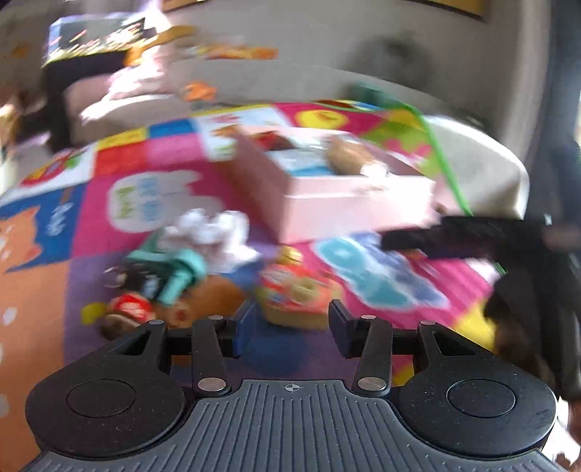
I need to know: is the spot at <147, 332> nearer the camera than the spot at <295, 69> is? Answer yes or no.
yes

The spot at <181, 248> — depth?
Maybe 188 mm.

What is the depth value of the spot at <432, 144>?
The camera is 428 mm from the spot at <432, 144>.

How far off is the spot at <326, 116> from whoever took this picture?
The depth is 597 mm.

Does the gap between the lens and the spot at <342, 154> exceed 500 mm? Answer yes or no.
no

